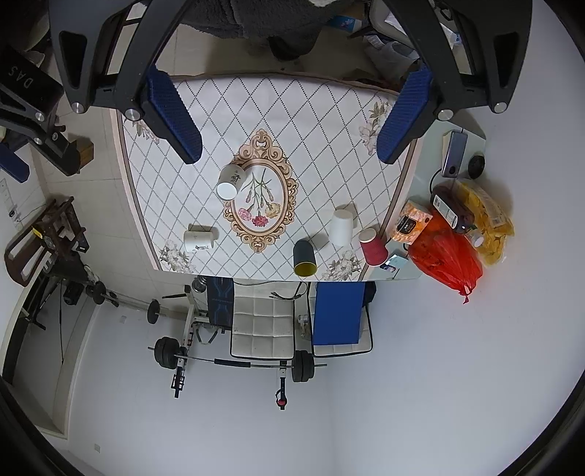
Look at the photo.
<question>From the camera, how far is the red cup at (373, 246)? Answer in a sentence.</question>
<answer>In camera coordinates, the red cup at (373, 246) has a depth of 70.1 cm.</answer>
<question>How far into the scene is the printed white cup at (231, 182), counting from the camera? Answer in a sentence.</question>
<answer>From where the picture was taken, the printed white cup at (231, 182) is about 52.1 cm away.</answer>
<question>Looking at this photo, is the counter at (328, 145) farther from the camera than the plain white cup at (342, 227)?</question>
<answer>nope</answer>
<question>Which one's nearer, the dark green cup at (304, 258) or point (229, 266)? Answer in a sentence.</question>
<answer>Checking the dark green cup at (304, 258) against point (229, 266), the one with less depth is the dark green cup at (304, 258).</answer>
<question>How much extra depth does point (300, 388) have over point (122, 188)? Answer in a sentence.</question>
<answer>Taking point (122, 188) as the reference, point (300, 388) is farther away by 56.2 cm.</answer>
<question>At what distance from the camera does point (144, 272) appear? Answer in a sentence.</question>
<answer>Point (144, 272) appears at a camera distance of 195.8 cm.</answer>
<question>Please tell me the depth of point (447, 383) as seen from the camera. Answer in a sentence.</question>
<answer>Point (447, 383) has a depth from the camera of 56.3 cm.</answer>
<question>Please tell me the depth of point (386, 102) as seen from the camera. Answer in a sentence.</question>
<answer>As far as I can tell, point (386, 102) is 47.1 cm from the camera.</answer>
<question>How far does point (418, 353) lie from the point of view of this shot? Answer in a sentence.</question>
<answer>Point (418, 353) is at a depth of 81.3 cm.</answer>
